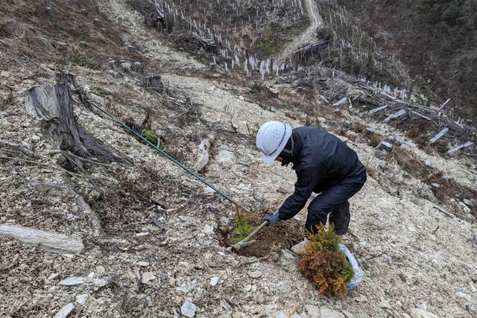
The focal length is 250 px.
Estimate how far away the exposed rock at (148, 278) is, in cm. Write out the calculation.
Edge pixels: (141, 277), (155, 277)
Physical span ≈ 12.1 cm
Span in pixels = 155 - 141 = 14 px
Depth = focal length * physical span / span in pixels = 250 * 12.1 / 14 = 216.1 cm
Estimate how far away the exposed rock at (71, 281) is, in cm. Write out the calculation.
Edge pixels: (59, 282), (86, 280)
Physical span ≈ 20.7 cm
Span in pixels = sqrt((86 - 59)^2 + (282 - 280)^2) = 27 px
Depth = focal length * physical span / span in pixels = 250 * 20.7 / 27 = 191.7 cm
